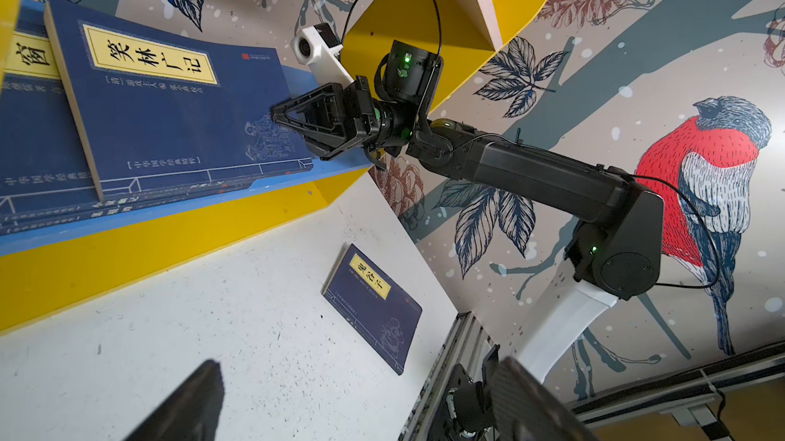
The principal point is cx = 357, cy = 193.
xyz of the top navy book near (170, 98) relative to the camera, in meters, axes x right, y down, z forward.
Answer:
[-0.150, -0.068, 0.258]
I'm trying to figure out where the yellow label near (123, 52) is compared to the tips of the gripper fingers. Can you give me x, y, z in meters? The axes follow the camera: x right, y down, z forward.
Answer:
[-0.175, -0.147, 0.147]
